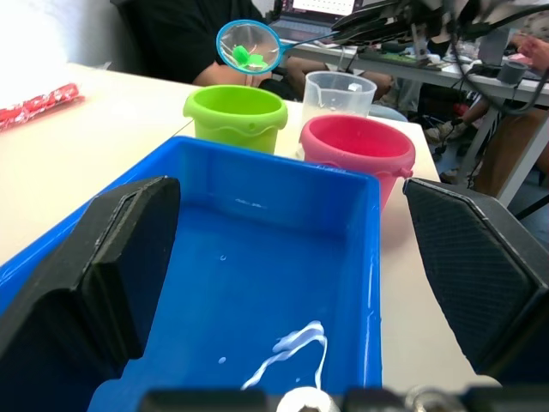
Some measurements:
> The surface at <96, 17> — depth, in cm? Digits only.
84.2
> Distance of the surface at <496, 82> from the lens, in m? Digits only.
1.022
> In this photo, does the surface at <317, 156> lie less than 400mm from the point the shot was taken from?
Yep.
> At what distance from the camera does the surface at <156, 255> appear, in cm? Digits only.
7.6
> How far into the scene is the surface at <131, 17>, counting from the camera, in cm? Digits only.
92.3
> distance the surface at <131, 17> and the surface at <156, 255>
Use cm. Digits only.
106.3
